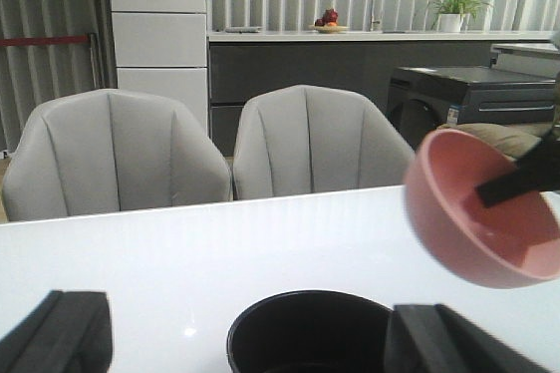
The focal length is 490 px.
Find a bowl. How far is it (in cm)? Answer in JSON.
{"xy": [505, 244], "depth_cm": 39.3}
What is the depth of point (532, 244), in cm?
38.3
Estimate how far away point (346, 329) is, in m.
0.495
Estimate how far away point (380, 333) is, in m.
0.474
